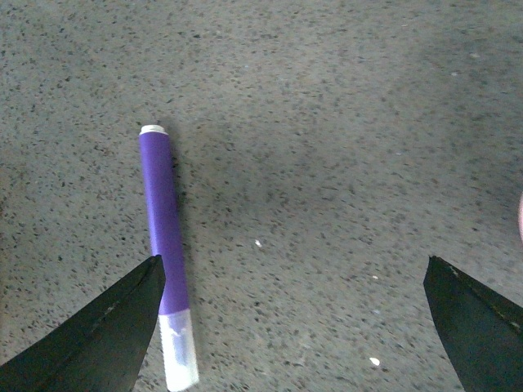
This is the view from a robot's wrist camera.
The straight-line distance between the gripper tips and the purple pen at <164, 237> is 0.09 m.
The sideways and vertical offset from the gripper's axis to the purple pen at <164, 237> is 0.06 m left and 0.03 m down.
